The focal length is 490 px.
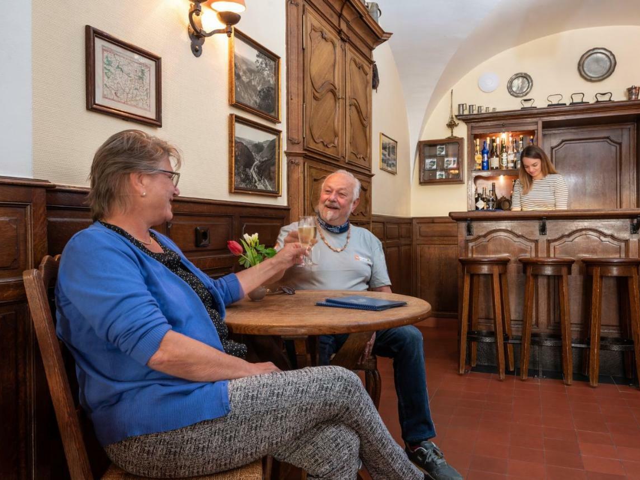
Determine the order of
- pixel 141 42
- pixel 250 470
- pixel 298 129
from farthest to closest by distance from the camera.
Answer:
1. pixel 298 129
2. pixel 141 42
3. pixel 250 470

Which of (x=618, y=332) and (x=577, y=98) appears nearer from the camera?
(x=618, y=332)

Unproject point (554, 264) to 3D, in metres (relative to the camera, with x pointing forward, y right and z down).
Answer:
(3.35, 1.61, 0.17)

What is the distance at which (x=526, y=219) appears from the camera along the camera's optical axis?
374 centimetres

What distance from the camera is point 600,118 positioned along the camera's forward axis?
5728 mm

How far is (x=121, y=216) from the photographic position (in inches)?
53.2

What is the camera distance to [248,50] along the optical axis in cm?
279

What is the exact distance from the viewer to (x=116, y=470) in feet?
3.96

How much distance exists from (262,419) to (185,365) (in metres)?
0.22

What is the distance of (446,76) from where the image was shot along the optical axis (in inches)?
235

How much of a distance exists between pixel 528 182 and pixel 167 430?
4376 mm

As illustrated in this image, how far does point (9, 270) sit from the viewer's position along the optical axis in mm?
1356

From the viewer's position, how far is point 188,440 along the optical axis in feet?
3.71

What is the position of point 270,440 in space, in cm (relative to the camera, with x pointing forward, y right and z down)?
(119, -12, 48)

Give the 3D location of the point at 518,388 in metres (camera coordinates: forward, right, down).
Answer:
(3.31, 1.34, 1.00)

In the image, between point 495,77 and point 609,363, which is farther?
point 495,77

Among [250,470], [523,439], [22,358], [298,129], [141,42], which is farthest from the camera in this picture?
[298,129]

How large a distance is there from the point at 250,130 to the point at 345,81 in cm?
156

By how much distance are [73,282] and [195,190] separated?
1.28 m

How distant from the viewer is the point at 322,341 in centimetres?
220

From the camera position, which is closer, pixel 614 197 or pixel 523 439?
pixel 523 439

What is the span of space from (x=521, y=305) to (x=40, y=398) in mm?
3336

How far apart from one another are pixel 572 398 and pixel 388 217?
2.67 m
